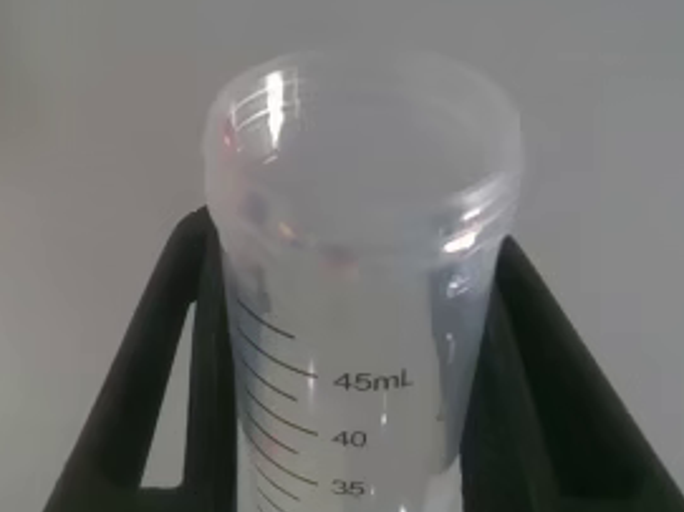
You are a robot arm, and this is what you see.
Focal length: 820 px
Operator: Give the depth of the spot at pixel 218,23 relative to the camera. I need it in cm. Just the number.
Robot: 25.6
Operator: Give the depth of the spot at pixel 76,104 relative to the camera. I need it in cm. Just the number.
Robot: 26.6
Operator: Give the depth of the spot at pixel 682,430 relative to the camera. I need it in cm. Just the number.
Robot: 31.9
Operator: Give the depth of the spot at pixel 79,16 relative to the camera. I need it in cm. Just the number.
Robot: 25.5
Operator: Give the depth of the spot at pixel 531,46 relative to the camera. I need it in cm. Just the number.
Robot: 26.0
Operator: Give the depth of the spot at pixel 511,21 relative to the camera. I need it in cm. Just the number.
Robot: 25.7
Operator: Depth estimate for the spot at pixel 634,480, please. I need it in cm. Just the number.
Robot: 8.1
